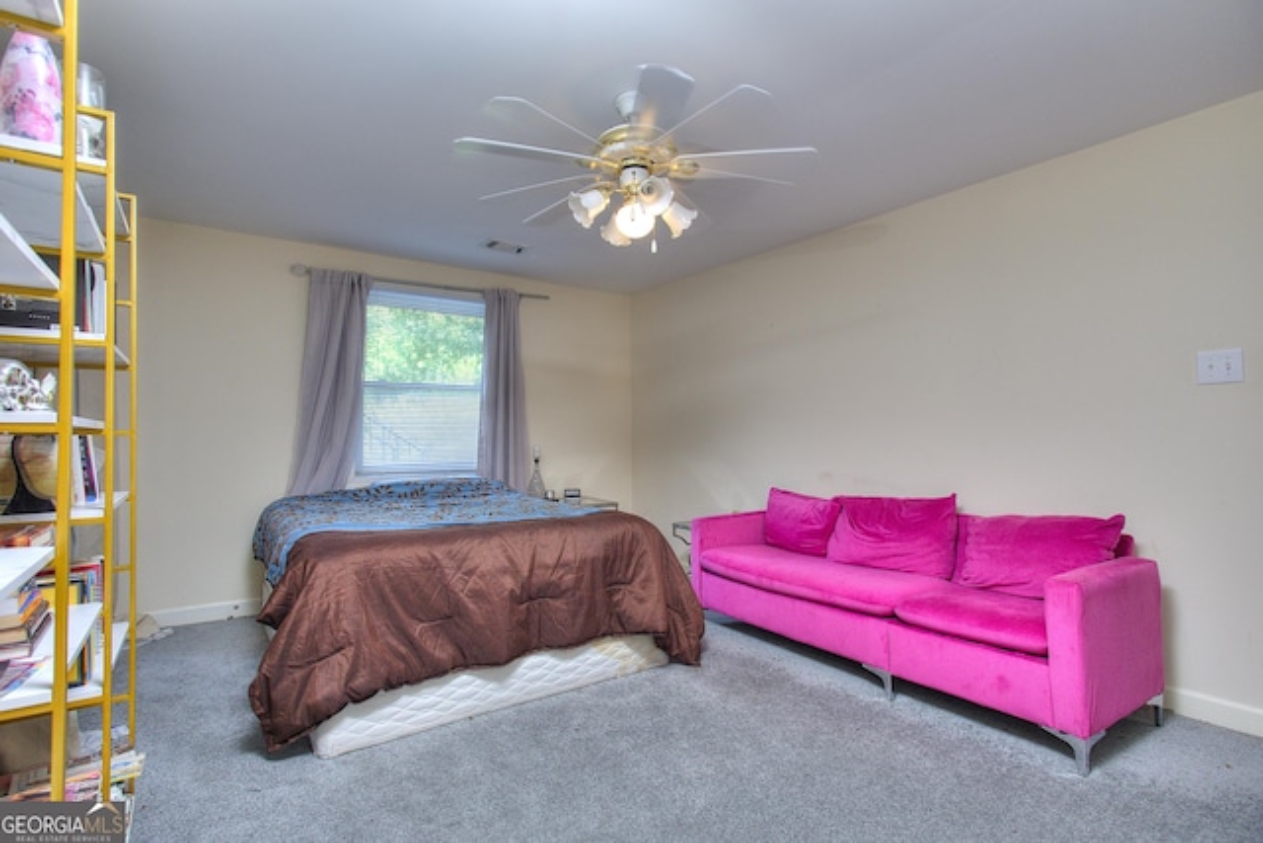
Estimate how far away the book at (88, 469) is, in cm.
181.1
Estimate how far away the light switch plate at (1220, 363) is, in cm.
237.3
